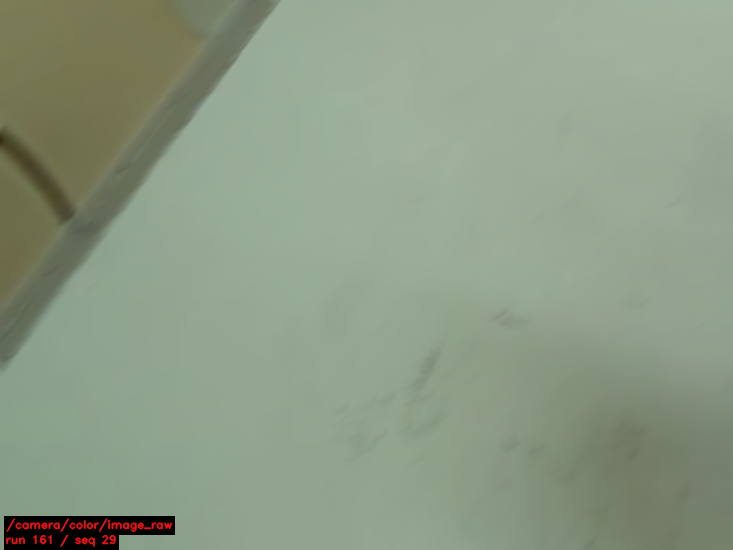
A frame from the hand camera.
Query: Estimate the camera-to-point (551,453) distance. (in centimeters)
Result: 23.0 centimeters.
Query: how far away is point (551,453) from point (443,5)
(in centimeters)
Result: 18.8 centimeters.
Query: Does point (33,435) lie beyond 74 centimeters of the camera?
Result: No.
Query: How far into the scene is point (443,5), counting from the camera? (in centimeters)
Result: 32.9 centimeters.
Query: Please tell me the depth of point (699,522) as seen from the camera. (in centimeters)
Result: 20.4 centimeters.
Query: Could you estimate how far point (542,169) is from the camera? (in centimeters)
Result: 27.7 centimeters.
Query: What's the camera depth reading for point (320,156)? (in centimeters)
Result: 31.5 centimeters.
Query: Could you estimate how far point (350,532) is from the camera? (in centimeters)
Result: 24.4 centimeters.
